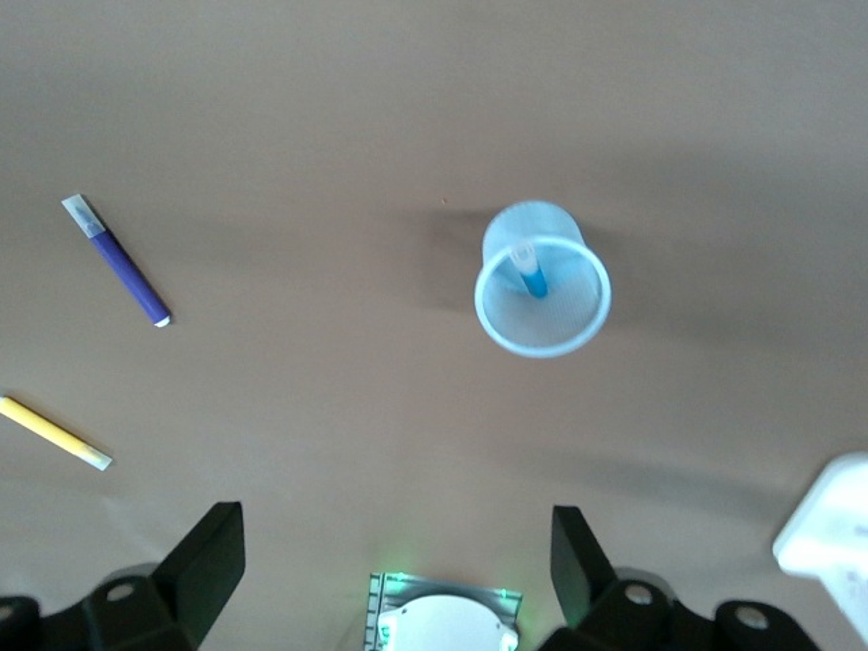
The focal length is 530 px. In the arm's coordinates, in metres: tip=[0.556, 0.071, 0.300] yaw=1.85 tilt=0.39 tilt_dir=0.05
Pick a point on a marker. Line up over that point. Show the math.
Marker: at (83, 213)
Spot straight below the gripper: (454, 225)
Gap right in the picture ≈ -0.320 m
Gap up in the picture ≈ 0.008 m
Picture right, in the arm's axes = (cos(yaw), sin(yaw)) = (cos(1.85), sin(1.85)) = (-0.276, 0.961)
Picture up, in the arm's axes = (-sin(yaw), cos(yaw)) = (-0.961, -0.276)
Move = gap right * picture right + gap up * picture up = -0.320 * (-0.276, 0.961) + 0.008 * (-0.961, -0.276) = (0.081, -0.310) m
Target = tip + move = (0.556, 0.071) + (0.081, -0.310) = (0.637, -0.239) m
Length of the move = sqrt(0.081^2 + (-0.310)^2) = 0.320 m
Lined up before the move (within 0.02 m)? 0.320 >= 0.02, so no
